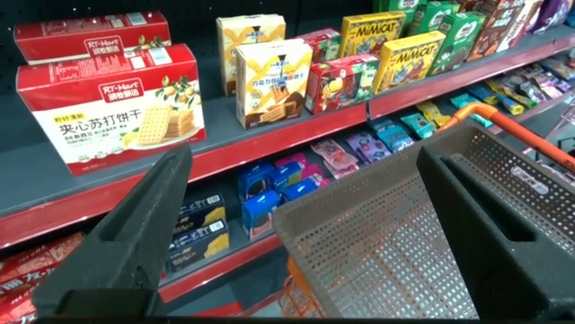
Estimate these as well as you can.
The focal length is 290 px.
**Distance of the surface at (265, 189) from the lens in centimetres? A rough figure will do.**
Depth: 90 cm.

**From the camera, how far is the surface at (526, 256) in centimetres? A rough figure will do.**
Roughly 7 cm.

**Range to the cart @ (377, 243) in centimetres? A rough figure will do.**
Maybe 57 cm.

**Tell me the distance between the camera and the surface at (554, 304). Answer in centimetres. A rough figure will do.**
The surface at (554, 304) sits about 6 cm away.

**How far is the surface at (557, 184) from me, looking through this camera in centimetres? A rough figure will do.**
It's 59 cm away.

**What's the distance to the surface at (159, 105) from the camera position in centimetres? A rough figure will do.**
The surface at (159, 105) sits about 42 cm away.

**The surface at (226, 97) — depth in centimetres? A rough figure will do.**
That's 60 cm.

